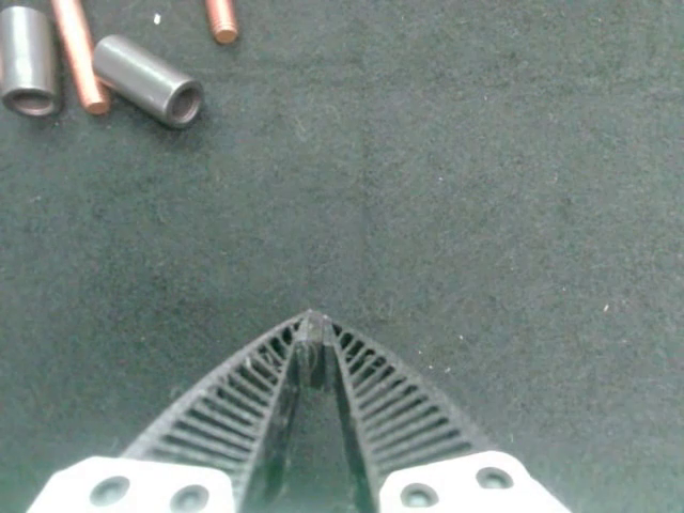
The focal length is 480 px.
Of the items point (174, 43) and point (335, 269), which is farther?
point (174, 43)

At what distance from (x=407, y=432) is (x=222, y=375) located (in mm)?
40

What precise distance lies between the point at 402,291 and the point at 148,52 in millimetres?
116

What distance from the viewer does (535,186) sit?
154 mm

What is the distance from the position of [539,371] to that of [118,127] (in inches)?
6.26

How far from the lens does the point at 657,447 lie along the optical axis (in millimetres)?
135

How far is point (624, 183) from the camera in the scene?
0.152m

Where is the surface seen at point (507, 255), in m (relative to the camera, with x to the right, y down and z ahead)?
(0.047, 0.000, 0.148)

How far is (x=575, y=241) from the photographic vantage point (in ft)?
0.487

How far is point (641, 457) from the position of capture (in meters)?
0.135

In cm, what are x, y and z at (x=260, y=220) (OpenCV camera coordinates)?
(-3.1, -1.2, 15.6)

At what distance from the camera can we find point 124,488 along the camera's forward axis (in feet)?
0.233

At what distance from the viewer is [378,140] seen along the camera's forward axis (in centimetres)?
16.1

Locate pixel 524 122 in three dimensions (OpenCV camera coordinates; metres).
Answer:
(0.056, -0.044, 0.159)

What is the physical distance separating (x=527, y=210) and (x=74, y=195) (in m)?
0.149

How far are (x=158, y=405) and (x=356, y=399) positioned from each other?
7.4 cm

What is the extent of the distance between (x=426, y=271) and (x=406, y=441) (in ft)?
0.230

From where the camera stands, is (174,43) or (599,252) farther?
(174,43)

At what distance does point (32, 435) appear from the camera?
0.144 m

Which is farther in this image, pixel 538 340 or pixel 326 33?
pixel 326 33

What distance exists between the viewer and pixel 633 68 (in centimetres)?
16.2
